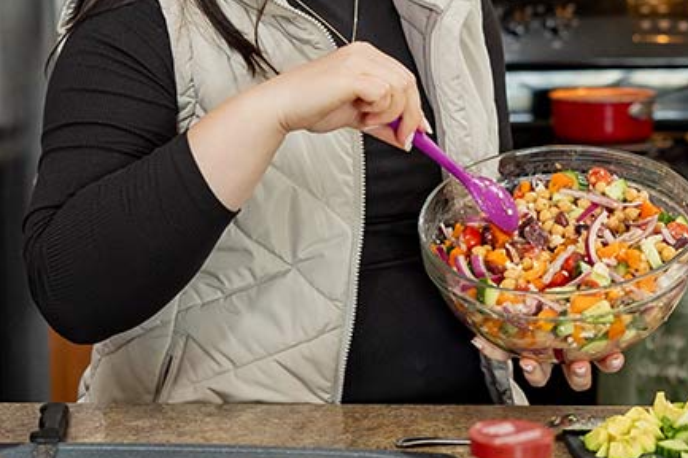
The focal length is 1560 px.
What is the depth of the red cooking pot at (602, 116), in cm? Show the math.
Endpoints: (549, 115), (653, 115)
True size ≈ 19.0 cm
Size in pixels = 653 - 549 = 104 px
Depth = focal length × true size / size in pixels = 1560 × 19.0 / 104 = 285.0 cm
